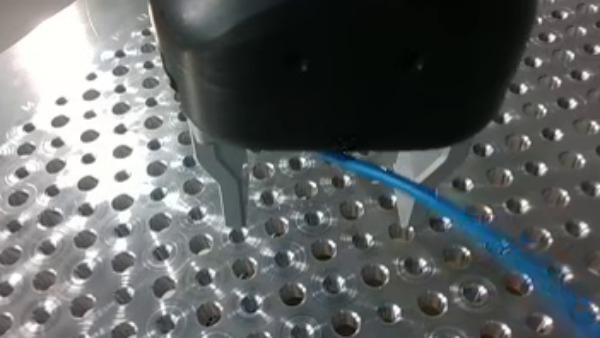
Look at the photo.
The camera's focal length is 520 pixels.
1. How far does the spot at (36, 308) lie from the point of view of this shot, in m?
around 0.177 metres
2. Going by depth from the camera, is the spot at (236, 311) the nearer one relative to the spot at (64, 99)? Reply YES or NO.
YES
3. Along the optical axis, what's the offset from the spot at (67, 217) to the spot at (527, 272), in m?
around -0.032 metres
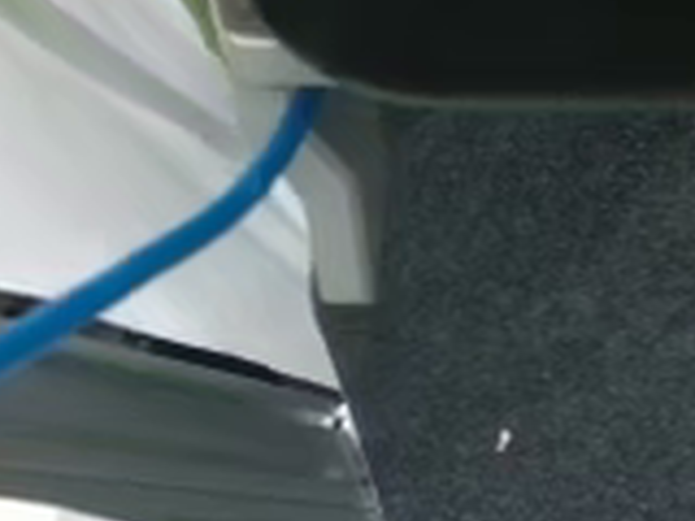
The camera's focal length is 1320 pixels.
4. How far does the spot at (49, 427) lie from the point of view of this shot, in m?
around 0.409 metres
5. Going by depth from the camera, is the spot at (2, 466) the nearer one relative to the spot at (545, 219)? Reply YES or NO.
YES
